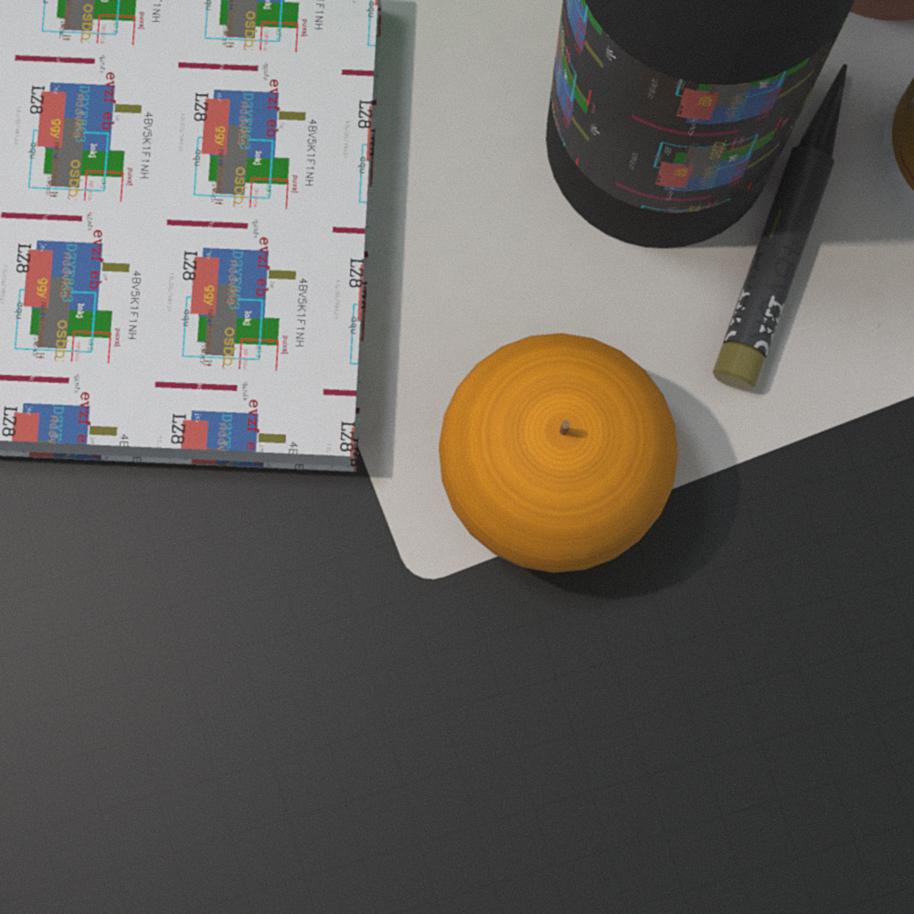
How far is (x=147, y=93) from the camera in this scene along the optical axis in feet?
2.160

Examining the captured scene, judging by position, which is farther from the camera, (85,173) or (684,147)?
(85,173)

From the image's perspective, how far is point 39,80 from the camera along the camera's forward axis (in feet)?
2.162

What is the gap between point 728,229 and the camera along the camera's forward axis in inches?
26.76

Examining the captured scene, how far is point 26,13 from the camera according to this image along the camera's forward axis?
2.176ft

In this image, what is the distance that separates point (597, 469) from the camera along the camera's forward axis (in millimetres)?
599

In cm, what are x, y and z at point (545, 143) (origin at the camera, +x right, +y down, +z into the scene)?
(2.9, -10.4, 68.5)

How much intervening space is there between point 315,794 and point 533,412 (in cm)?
14.3

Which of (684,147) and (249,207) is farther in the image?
(249,207)

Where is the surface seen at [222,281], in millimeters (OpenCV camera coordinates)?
(-73, -55, 647)

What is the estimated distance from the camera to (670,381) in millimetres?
670

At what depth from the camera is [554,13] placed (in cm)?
69.3

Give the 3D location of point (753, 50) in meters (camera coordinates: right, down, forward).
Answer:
(0.073, -0.100, 0.509)

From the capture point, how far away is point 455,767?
0.648 metres

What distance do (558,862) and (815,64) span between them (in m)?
0.257

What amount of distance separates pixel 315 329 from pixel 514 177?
9.0 centimetres

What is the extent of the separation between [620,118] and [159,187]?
0.159 m

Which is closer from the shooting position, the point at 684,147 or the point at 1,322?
the point at 684,147

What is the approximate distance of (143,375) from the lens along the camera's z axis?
2.106 feet

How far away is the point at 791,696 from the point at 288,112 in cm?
24.4

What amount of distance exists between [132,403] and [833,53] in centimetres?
26.0
